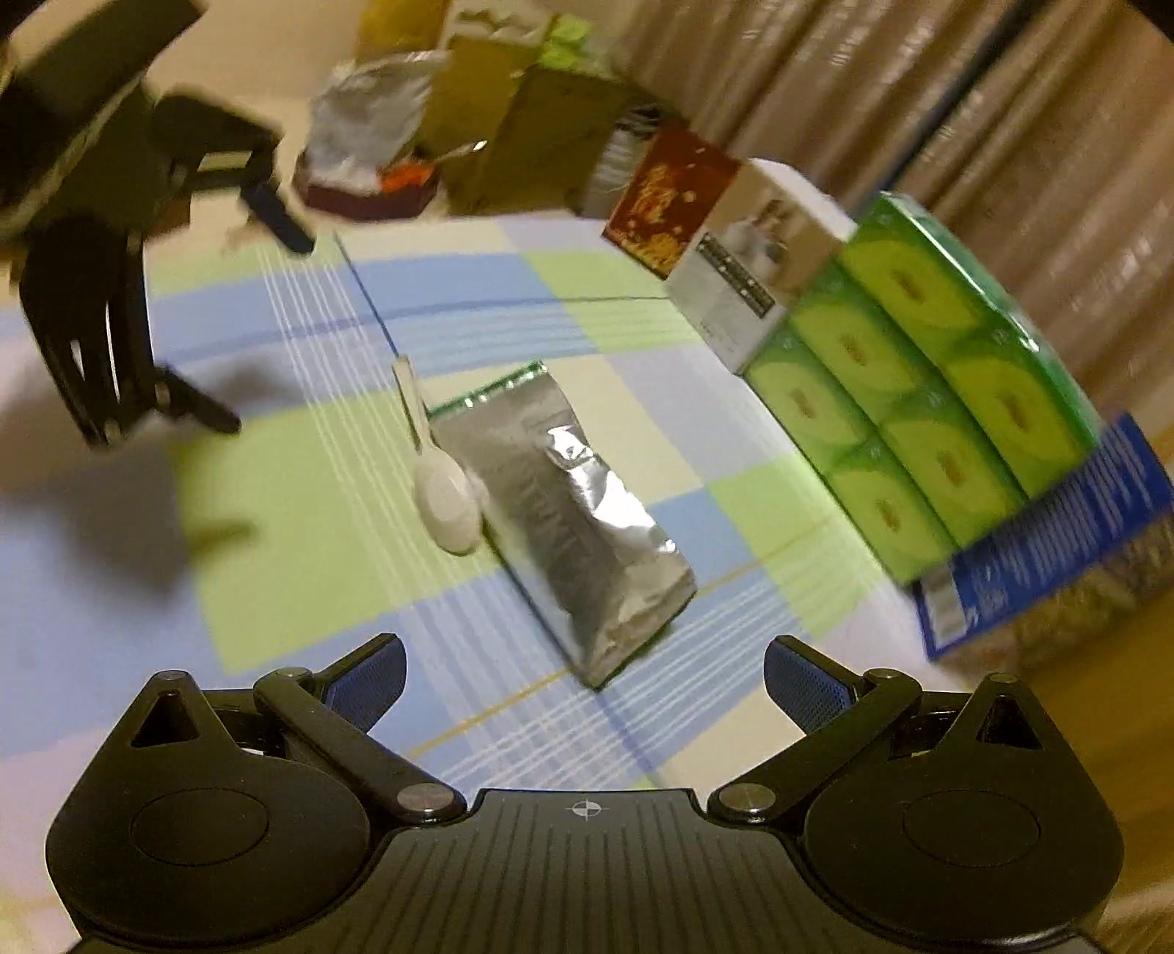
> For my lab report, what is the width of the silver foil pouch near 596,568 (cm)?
7.8 centimeters
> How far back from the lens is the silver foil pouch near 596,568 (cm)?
28.3 centimeters
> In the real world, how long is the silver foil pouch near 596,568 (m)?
0.180 meters
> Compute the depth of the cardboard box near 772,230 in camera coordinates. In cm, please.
44.1 centimeters
